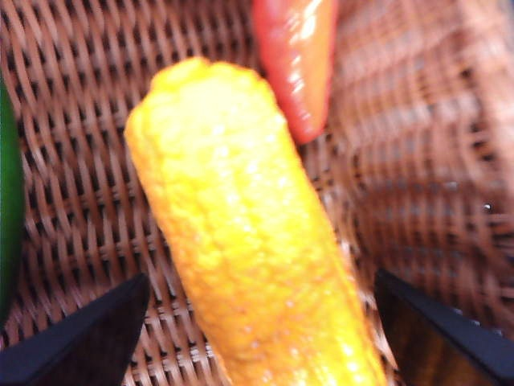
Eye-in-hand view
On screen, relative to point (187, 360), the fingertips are higher.
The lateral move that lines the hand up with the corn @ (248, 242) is 0.5 centimeters to the left.
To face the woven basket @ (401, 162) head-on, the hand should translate 4.3 centimeters to the right and 4.0 centimeters up.
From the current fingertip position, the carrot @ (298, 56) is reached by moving 1.0 centimeters to the right, 7.1 centimeters up and 1.7 centimeters forward.
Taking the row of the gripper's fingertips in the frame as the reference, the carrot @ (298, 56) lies above it.
